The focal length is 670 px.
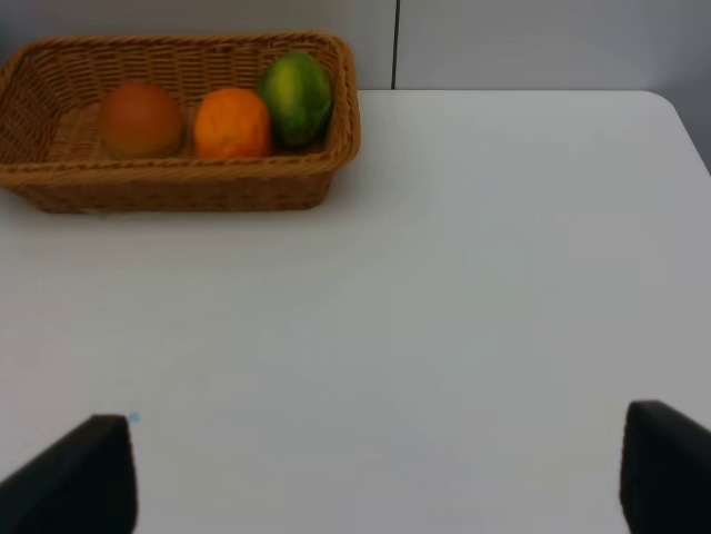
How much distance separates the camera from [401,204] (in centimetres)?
54.9

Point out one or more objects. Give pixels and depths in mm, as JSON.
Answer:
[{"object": "red-orange fruit", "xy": [139, 118], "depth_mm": 531}, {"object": "tan basket", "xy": [177, 184], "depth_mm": 493}]

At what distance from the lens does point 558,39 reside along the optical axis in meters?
0.617

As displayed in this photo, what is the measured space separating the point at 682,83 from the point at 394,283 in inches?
14.82

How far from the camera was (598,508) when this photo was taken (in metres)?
0.376

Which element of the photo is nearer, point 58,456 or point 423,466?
point 58,456

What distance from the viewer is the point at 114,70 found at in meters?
0.608

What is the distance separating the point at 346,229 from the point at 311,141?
9.8 cm

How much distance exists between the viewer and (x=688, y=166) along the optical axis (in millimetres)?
577

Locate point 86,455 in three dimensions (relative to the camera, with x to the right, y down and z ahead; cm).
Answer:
(-4.0, 2.7, 10.1)

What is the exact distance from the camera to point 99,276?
0.497 metres

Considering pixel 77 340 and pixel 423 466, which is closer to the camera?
pixel 423 466

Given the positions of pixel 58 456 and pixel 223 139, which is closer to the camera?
pixel 58 456

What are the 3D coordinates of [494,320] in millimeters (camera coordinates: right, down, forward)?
(98, 34, 466)

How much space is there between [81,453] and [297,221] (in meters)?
0.440

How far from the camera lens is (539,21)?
604mm

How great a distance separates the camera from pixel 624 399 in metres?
0.423

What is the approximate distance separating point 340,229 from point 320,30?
0.660 feet
